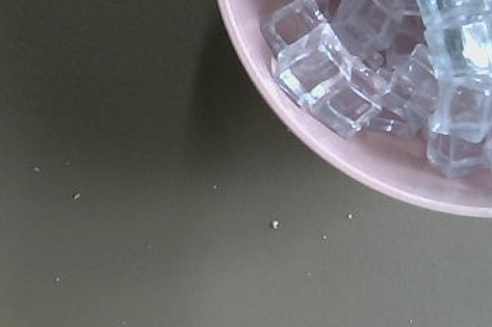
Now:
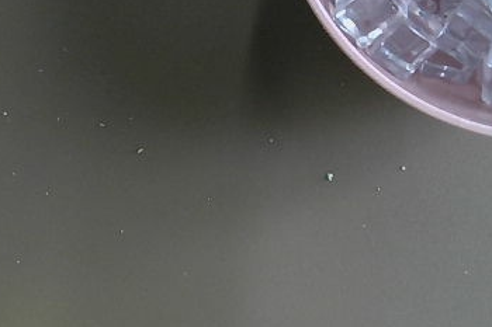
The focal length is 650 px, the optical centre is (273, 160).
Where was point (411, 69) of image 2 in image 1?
[356, 126]
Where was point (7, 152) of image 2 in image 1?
out of view
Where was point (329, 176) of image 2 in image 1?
[274, 223]
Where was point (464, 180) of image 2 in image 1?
[411, 229]
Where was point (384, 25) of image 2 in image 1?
[328, 84]
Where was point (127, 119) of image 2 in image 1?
[63, 164]
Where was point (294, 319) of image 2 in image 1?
out of view
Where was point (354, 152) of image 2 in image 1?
[300, 199]
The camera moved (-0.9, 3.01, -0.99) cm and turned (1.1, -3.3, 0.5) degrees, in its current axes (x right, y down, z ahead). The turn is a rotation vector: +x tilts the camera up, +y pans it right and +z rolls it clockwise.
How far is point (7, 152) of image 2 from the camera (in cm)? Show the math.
Same point in image 1: out of view, so can't triangulate
Estimated depth: about 34.1 cm
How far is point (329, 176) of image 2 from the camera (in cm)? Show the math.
Same point in image 1: (274, 223)
Lens distortion: small
With the camera's turn undone = (274, 223) rotated by (-1.1, 3.3, -0.5) degrees = (312, 236)
Parallax in y = 236 - 176 = 60 px
Pixels from centre = 236 - 160 = 76 px
Depth = (focal length * move down - pixels from centre * move ahead) / parallax = (650 * 3.01 - 76 * (-0.99)) / 60 = (1956.5 - (-75.24)) / 60 = 2031.74 / 60 = 33.9 cm
